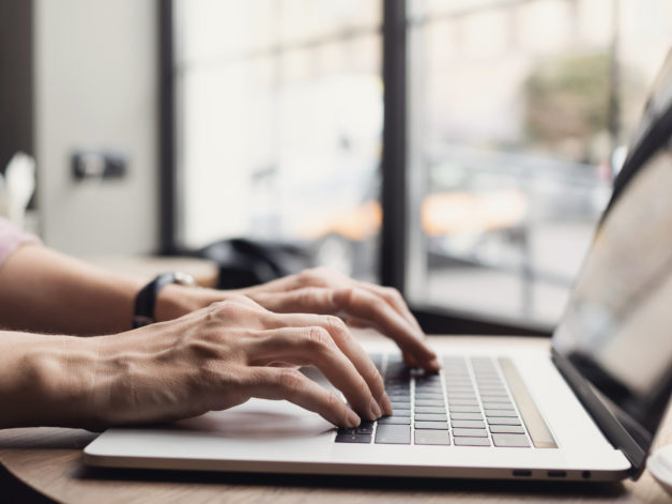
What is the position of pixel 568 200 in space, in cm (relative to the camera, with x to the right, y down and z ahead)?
(90, -20, 309)

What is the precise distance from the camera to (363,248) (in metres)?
3.31

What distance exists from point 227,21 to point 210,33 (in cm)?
11

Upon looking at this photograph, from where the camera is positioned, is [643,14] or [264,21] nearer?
[643,14]

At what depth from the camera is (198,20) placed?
4.08 meters

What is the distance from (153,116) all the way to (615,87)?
8.51ft

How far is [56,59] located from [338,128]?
1476 millimetres

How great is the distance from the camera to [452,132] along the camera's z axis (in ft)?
10.2

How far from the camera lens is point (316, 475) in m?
0.46

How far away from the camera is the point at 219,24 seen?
13.1 feet

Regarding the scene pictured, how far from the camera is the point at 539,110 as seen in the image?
2.94 metres

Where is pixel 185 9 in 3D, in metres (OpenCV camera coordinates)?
(-0.77, -1.24, 4.10)

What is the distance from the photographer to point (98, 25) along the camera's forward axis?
12.9ft

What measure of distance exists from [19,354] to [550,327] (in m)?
2.04

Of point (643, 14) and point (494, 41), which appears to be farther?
point (494, 41)

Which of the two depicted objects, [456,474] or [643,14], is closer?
[456,474]

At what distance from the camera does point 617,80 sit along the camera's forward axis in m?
2.23

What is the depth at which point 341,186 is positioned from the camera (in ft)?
11.1

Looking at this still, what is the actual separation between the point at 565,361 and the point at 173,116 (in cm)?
365

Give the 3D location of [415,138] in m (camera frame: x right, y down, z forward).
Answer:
(0.29, -0.41, 2.91)

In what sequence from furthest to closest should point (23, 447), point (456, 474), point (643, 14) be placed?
point (643, 14), point (23, 447), point (456, 474)

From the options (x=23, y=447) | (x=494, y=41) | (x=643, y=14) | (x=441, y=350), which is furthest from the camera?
(x=494, y=41)

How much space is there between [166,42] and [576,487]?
3.99 m
